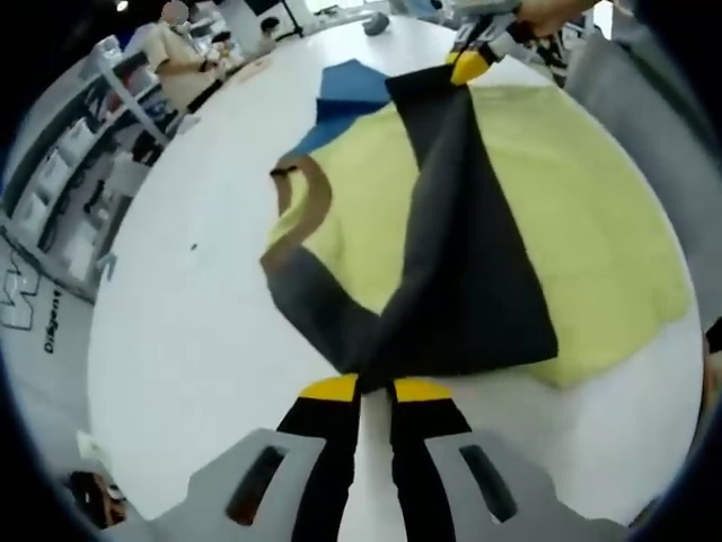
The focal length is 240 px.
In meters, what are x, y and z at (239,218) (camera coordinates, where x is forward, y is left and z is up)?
(0.301, 0.178, 0.076)

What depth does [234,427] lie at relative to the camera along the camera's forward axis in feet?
0.584

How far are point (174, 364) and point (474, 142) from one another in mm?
473

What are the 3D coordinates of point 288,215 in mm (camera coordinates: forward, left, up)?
(242, 83, 61)

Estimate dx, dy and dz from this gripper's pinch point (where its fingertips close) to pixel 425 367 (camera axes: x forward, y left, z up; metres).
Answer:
(0.024, -0.042, -0.013)

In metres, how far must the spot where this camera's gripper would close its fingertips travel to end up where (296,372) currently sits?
0.083

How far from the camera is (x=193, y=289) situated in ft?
0.944

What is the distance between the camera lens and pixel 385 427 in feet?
0.452

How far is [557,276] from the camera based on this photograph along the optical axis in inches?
5.53

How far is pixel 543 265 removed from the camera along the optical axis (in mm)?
147

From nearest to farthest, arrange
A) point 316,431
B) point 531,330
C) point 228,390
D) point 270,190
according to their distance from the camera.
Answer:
point 316,431, point 531,330, point 228,390, point 270,190

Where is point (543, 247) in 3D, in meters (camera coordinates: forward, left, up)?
(0.151, -0.139, 0.019)

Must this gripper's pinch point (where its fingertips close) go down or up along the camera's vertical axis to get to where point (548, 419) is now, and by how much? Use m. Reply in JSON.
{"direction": "down", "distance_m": 0.044}

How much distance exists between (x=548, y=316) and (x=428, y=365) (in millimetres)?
95

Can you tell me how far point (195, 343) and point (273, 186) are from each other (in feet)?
0.767

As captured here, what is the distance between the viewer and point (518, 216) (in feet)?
0.546

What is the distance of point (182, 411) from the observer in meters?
0.212

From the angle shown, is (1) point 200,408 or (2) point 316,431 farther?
(1) point 200,408

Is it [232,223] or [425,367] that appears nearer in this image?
[425,367]

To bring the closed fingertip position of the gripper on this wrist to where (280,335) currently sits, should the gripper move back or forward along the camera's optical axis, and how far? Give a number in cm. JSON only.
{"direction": "forward", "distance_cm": 7.4}

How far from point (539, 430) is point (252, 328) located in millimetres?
257

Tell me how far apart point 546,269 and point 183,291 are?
454 millimetres

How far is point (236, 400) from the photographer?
0.189m

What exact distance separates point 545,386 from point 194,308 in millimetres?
388

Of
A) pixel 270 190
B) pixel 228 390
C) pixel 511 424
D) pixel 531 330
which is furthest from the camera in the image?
pixel 270 190

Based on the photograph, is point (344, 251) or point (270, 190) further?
point (270, 190)

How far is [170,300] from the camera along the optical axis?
312 mm
